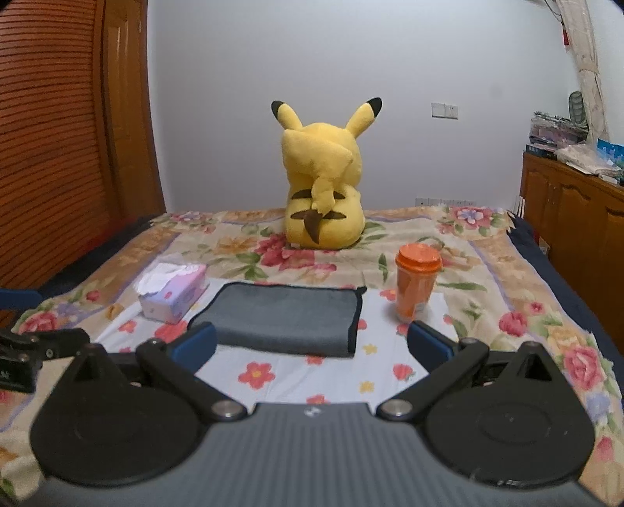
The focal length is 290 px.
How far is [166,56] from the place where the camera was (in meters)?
1.470

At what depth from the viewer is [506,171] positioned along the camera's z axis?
153.9 cm

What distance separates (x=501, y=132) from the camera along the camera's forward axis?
142.8 centimetres

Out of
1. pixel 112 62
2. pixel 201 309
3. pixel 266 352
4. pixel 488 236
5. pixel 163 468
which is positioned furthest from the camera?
pixel 112 62

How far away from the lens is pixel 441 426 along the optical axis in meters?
0.047

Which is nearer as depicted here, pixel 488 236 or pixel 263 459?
pixel 263 459

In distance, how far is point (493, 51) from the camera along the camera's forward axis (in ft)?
3.919

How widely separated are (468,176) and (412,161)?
1.268 feet

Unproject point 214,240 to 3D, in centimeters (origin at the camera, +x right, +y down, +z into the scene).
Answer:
(-33.7, -5.0, 94.3)

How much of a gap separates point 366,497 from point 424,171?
1844 mm

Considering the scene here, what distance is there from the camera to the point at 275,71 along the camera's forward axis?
1488 millimetres

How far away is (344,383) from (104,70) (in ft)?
4.045

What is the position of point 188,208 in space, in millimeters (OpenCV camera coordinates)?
(-928, -347, 1993)

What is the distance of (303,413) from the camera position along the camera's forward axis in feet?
0.178

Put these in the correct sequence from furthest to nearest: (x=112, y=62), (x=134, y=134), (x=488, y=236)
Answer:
1. (x=134, y=134)
2. (x=112, y=62)
3. (x=488, y=236)

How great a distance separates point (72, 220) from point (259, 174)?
1263 millimetres

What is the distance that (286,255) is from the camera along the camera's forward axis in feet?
2.623

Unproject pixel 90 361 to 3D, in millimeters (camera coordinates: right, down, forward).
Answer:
(-70, 33, 66)

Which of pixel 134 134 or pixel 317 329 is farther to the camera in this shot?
pixel 134 134

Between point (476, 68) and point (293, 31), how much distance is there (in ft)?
3.738

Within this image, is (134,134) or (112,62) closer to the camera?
(112,62)

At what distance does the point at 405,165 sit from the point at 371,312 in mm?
1377

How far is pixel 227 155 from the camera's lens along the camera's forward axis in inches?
69.96
